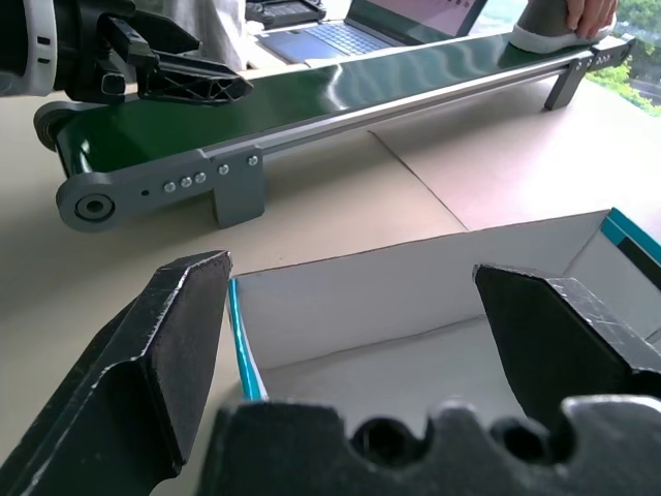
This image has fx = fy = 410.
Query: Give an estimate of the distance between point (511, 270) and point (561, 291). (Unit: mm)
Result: 16 mm
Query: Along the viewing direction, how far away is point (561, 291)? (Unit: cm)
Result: 7.2 cm
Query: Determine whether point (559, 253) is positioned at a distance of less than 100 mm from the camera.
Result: no
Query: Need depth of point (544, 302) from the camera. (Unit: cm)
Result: 7.4 cm
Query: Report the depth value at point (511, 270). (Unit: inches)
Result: 3.5 in
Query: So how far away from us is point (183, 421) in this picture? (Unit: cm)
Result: 6.7 cm
